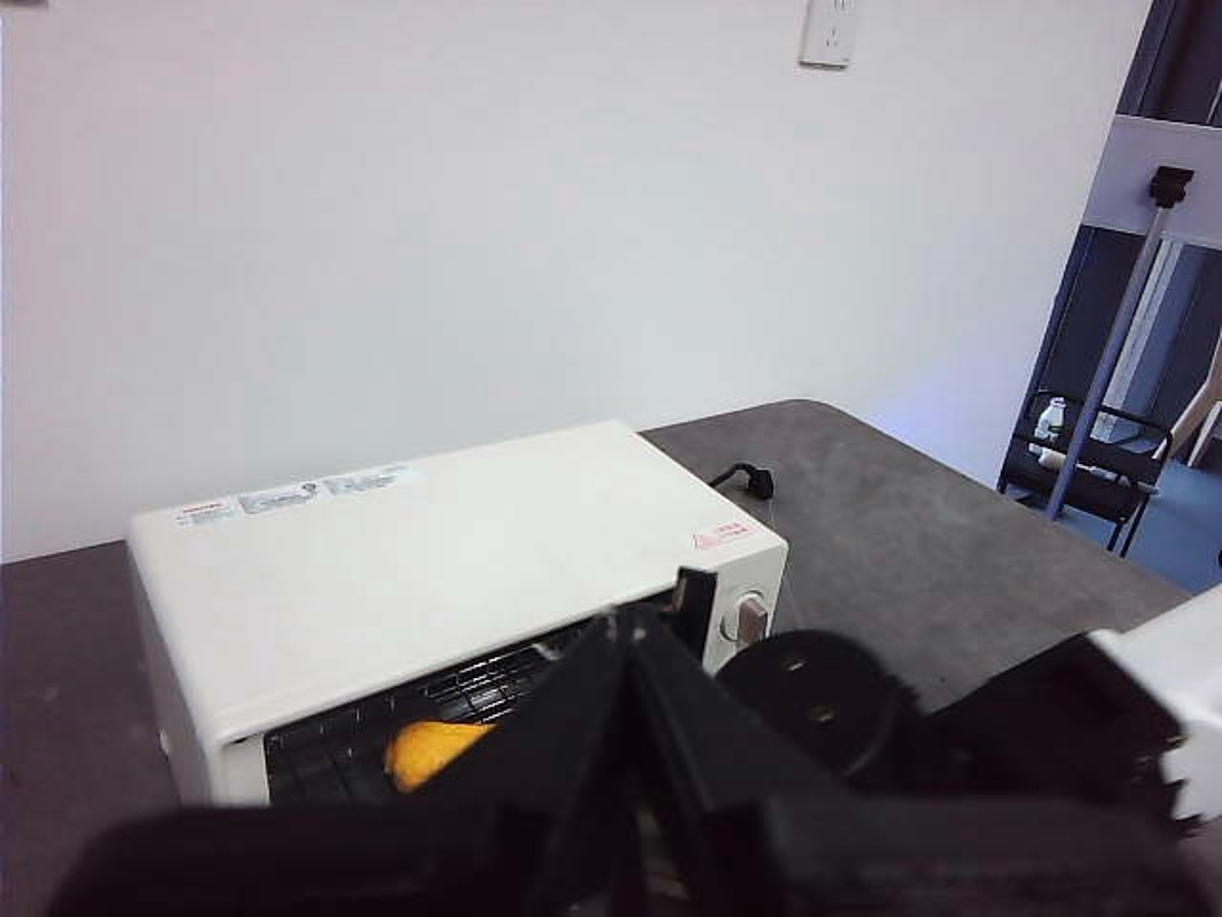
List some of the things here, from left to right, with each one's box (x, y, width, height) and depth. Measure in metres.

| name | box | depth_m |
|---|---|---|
| white toaster oven | [128, 422, 659, 382] | 0.435 |
| black power plug | [706, 462, 69, 39] | 1.011 |

